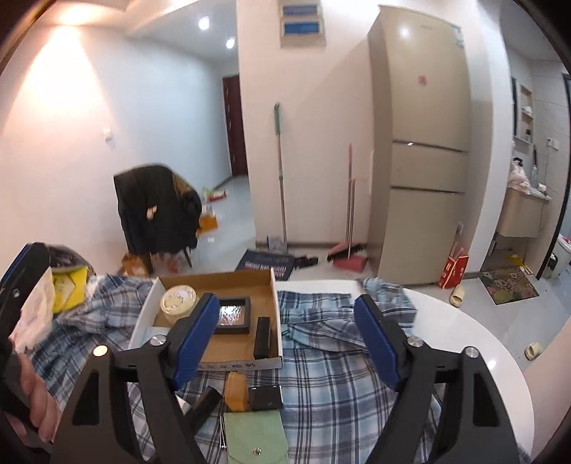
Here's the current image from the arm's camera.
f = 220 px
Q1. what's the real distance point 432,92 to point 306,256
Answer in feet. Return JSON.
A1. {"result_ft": 4.8}

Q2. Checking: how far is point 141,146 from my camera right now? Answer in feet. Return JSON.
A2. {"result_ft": 6.0}

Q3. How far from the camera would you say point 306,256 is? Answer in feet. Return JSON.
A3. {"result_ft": 5.7}

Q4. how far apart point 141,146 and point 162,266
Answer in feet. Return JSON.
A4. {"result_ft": 4.3}

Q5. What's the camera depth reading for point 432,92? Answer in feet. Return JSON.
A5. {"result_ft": 2.4}

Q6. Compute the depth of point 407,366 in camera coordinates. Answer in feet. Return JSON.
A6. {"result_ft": 0.2}

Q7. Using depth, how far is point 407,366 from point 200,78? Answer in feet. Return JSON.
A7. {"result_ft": 13.1}

